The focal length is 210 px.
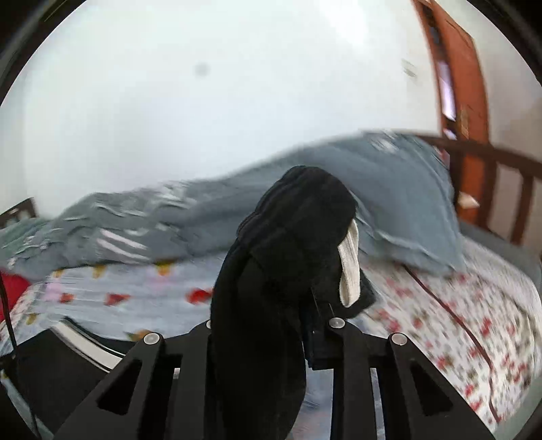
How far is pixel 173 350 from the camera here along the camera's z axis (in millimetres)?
63

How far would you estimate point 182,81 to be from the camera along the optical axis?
0.58 metres

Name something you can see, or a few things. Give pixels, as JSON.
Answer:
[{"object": "pants", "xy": [288, 254]}]

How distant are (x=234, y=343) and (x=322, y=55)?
0.95 m

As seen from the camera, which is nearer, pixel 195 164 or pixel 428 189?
pixel 428 189

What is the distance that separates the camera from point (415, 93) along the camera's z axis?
0.73m

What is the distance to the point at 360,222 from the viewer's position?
1.437 feet

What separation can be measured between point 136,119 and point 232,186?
577 millimetres

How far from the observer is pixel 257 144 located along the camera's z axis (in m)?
0.73

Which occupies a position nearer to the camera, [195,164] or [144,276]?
[144,276]

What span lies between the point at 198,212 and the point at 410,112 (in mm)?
1074

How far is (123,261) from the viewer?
17.97 inches

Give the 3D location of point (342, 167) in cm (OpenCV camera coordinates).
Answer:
(17.5, -16.2, 50.4)

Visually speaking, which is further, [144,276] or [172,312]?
[144,276]

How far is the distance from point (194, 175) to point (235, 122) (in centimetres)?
25.1

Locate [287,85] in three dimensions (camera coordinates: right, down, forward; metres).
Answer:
(0.047, -0.545, 0.650)

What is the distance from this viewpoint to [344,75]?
2.165 feet

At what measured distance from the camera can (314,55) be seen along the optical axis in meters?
0.61
